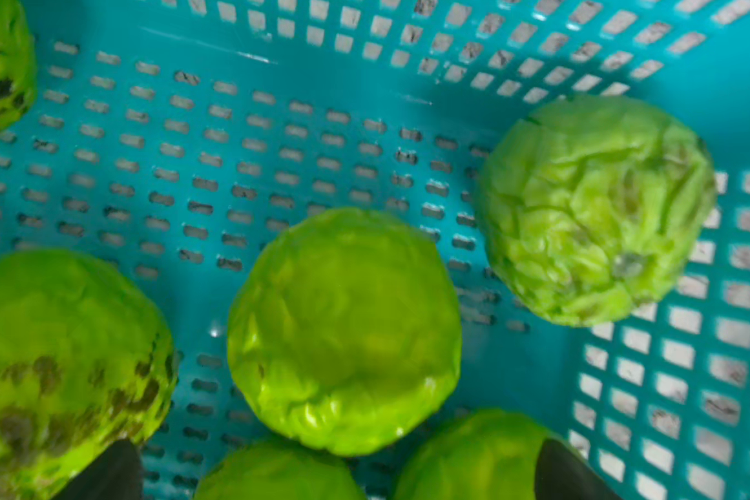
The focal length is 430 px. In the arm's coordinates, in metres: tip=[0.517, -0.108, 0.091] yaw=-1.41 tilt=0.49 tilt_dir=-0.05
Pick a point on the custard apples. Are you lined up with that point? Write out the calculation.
Custard apples: at (343, 331)
Spot straight below the gripper: (320, 421)
Gap right in the picture ~ 0.006 m
Gap up in the picture ~ 0.021 m
Picture right, in the arm's axes = (cos(yaw), sin(yaw)) = (cos(-1.41), sin(-1.41)) = (0.160, -0.987)
Picture up, in the arm's axes = (-sin(yaw), cos(yaw)) = (0.987, 0.160)
Move = gap right * picture right + gap up * picture up = 0.006 * (0.160, -0.987) + 0.021 * (0.987, 0.160) = (0.022, -0.003) m
Target = tip + move = (0.517, -0.108) + (0.022, -0.003) = (0.539, -0.111) m
Length of the move = sqrt(0.022**2 + (-0.003)**2) = 0.022 m
Lined up (within 0.02 m)? 0.022 >= 0.02, so no
